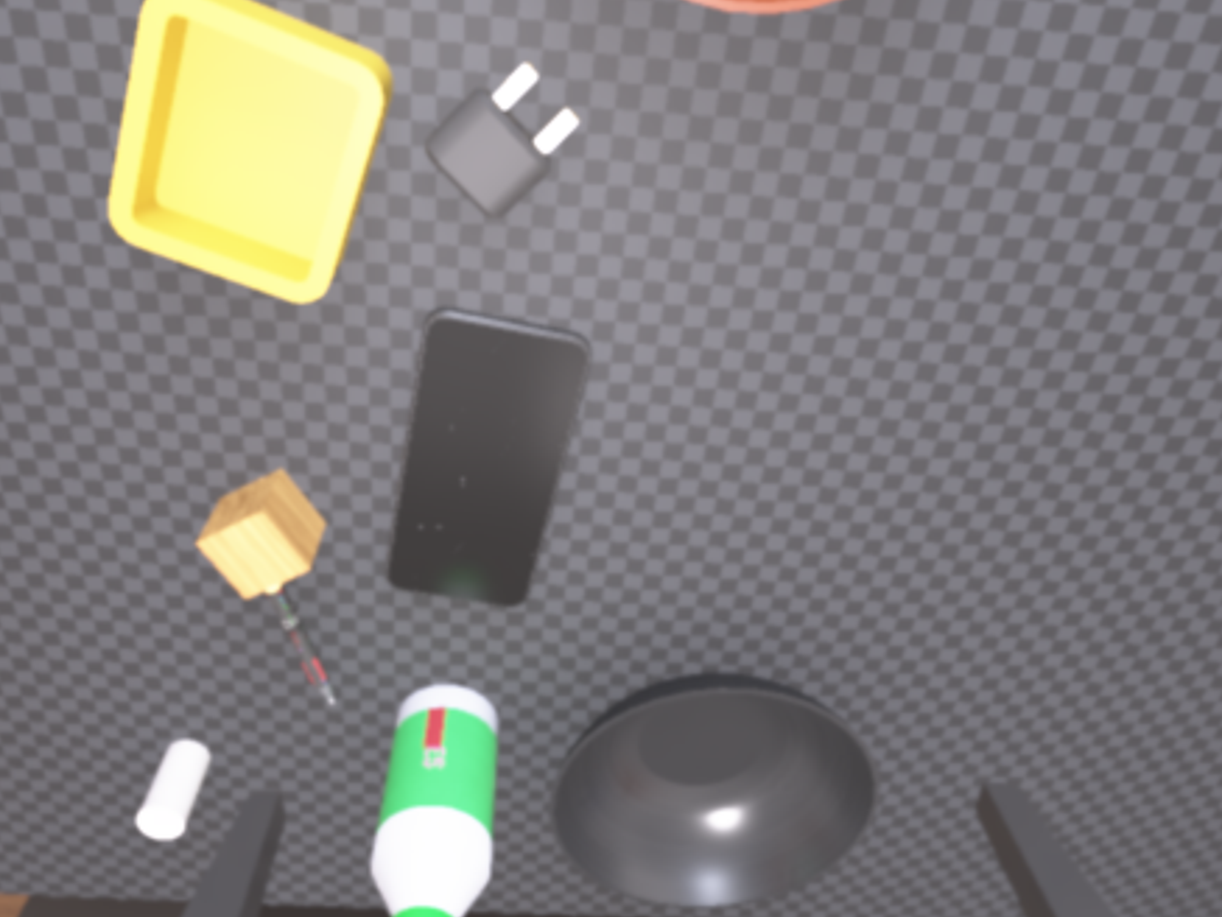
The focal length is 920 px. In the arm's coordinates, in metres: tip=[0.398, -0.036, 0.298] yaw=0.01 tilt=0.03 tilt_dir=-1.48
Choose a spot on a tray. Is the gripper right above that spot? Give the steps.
Tray: pixel (247, 141)
Going straight down, the gripper lands at: (571, 198)
Error right in the picture ~ -0.126 m
Error up in the picture ~ 0.024 m
Picture right, in the arm's axes = (cos(yaw), sin(yaw)) = (cos(0.01), sin(0.01)) = (1.000, 0.010)
Picture up, in the arm's axes = (-sin(yaw), cos(yaw)) = (-0.010, 1.000)
Move = error right * picture right + error up * picture up = -0.126 * (1.000, 0.010) + 0.024 * (-0.010, 1.000) = (-0.126, 0.023) m
New position = tip + move = (0.398, -0.036) + (-0.126, 0.023) = (0.272, -0.013) m
Distance to move = sqrt((-0.126)**2 + 0.023**2) = 0.128 m
Lined up (within 0.02 m)? 0.128 >= 0.02, so no
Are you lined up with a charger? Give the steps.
Charger: pixel (496, 146)
Going straight down, the gripper lands at: (571, 198)
Error right in the picture ~ -0.029 m
Error up in the picture ~ 0.024 m
Picture right, in the arm's axes = (cos(yaw), sin(yaw)) = (cos(0.01), sin(0.01)) = (1.000, 0.010)
Picture up, in the arm's axes = (-sin(yaw), cos(yaw)) = (-0.010, 1.000)
Move = error right * picture right + error up * picture up = -0.029 * (1.000, 0.010) + 0.024 * (-0.010, 1.000) = (-0.029, 0.024) m
New position = tip + move = (0.398, -0.036) + (-0.029, 0.024) = (0.369, -0.012) m
Distance to move = sqrt((-0.029)**2 + 0.024**2) = 0.038 m
Lined up (within 0.02 m)? 0.038 >= 0.02, so no
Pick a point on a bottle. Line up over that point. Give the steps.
Bottle: pixel (434, 823)
Going straight down, the gripper lands at: (571, 198)
Error right in the picture ~ -0.067 m
Error up in the picture ~ -0.269 m
Picture right, in the arm's axes = (cos(yaw), sin(yaw)) = (cos(0.01), sin(0.01)) = (1.000, 0.010)
Picture up, in the arm's axes = (-sin(yaw), cos(yaw)) = (-0.010, 1.000)
Move = error right * picture right + error up * picture up = -0.067 * (1.000, 0.010) + (-0.269) * (-0.010, 1.000) = (-0.064, -0.270) m
New position = tip + move = (0.398, -0.036) + (-0.064, -0.270) = (0.334, -0.306) m
Distance to move = sqrt((-0.064)**2 + (-0.270)**2) = 0.277 m
Lined up before the move (within 0.02 m)? 0.277 >= 0.02, so no
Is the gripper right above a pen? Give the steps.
Pen: pixel (300, 638)
Going straight down, the gripper lands at: (571, 198)
Error right in the picture ~ -0.141 m
Error up in the picture ~ -0.227 m
Picture right, in the arm's axes = (cos(yaw), sin(yaw)) = (cos(0.01), sin(0.01)) = (1.000, 0.010)
Picture up, in the arm's axes = (-sin(yaw), cos(yaw)) = (-0.010, 1.000)
Move = error right * picture right + error up * picture up = -0.141 * (1.000, 0.010) + (-0.227) * (-0.010, 1.000) = (-0.139, -0.228) m
New position = tip + move = (0.398, -0.036) + (-0.139, -0.228) = (0.259, -0.264) m
Distance to move = sqrt((-0.139)**2 + (-0.228)**2) = 0.267 m
Lined up (within 0.02 m)? 0.267 >= 0.02, so no
